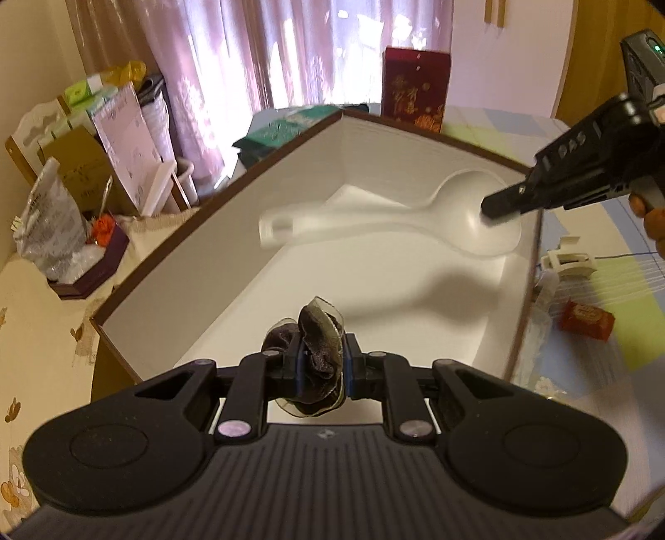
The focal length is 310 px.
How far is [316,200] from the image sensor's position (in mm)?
382

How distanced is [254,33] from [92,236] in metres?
1.050

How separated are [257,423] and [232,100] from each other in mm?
1555

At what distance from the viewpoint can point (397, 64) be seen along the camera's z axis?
0.395 metres

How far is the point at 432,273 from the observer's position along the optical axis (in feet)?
1.047

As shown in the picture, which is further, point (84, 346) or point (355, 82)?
point (355, 82)

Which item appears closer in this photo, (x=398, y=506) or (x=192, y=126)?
(x=398, y=506)

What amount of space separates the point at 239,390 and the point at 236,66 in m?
1.479

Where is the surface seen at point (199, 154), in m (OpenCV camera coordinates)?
(-0.674, -0.585, 1.492)

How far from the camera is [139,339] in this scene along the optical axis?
0.705ft

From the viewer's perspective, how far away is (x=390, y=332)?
0.280 meters

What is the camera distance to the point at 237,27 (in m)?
1.005

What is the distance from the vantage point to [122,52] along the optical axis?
3.186ft

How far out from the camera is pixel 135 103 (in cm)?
91.7

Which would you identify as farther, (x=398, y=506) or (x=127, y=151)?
(x=127, y=151)

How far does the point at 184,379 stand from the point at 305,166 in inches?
11.45

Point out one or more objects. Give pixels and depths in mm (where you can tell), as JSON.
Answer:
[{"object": "dark brown scrunchie", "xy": [320, 349], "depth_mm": 128}, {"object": "cream hair clip", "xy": [570, 262], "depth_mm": 293}, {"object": "white plastic spoon", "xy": [416, 216]}, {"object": "clear plastic wrapper", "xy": [540, 316]}, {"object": "dark red carton", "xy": [416, 96], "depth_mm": 428}, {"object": "small red packet", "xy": [588, 320], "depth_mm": 237}]

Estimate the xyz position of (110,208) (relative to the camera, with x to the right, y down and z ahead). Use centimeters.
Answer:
(-72.3, -18.5, 84.9)
